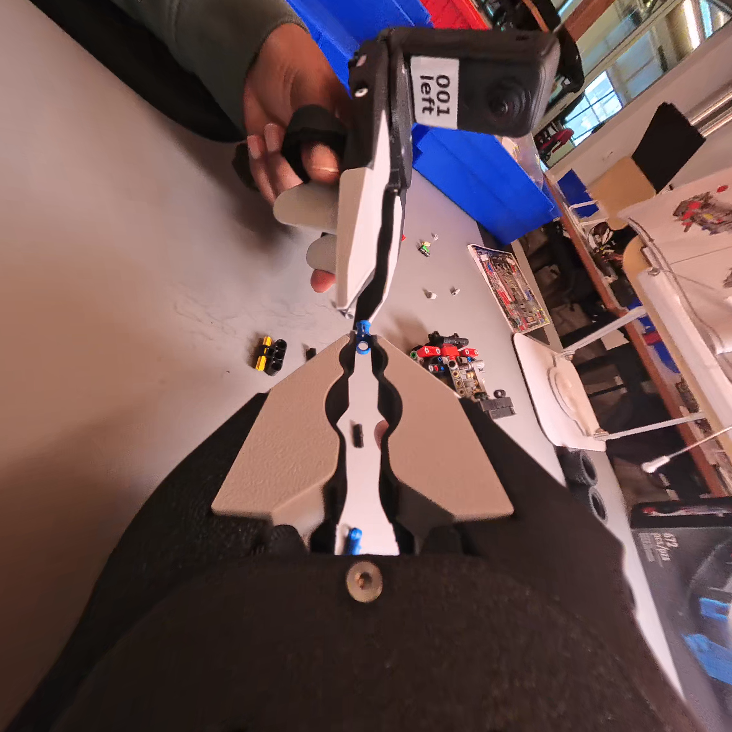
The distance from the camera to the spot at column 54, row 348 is 0.132 metres.
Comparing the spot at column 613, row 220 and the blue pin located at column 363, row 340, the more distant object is the spot at column 613, row 220.
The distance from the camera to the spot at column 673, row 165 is 1.427 metres.
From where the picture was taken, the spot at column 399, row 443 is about 0.079 metres away.
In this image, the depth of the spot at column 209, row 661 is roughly 0.042 metres.
